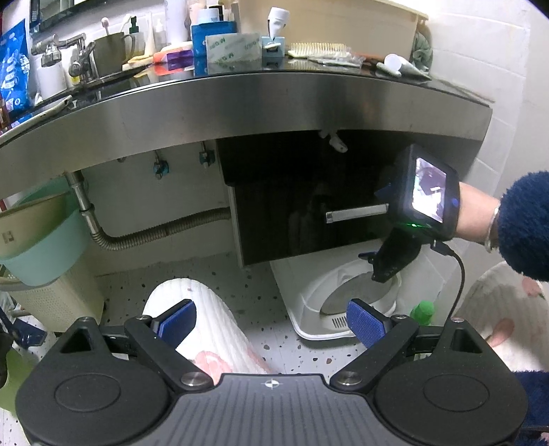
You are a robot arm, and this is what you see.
please estimate depth for pixel (197, 267)
a: 41.3 in
b: 76.2 in
Answer:
a
What's the distance to pixel (143, 328) from the camera position?
a: 29.8 in
b: 14.2 in
c: 3.2 in
d: 6.7 in
Answer:
c
Which of these two is further from the camera: pixel (395, 348), pixel (483, 292)?
a: pixel (483, 292)
b: pixel (395, 348)
Answer:
a
What's the depth to pixel (460, 130)?
a: 27.0 in
b: 53.3 in
c: 13.7 in
Answer:
c
Which has more distance from the camera: pixel (477, 174) or pixel (76, 273)?
a: pixel (477, 174)
b: pixel (76, 273)
Answer:
b
I need the actual distance from pixel (395, 348) to pixel (76, 273), not the on-screen one.
a: 88.9 in
b: 34.7 in
c: 55.6 in
d: 21.7 in
Answer:
b
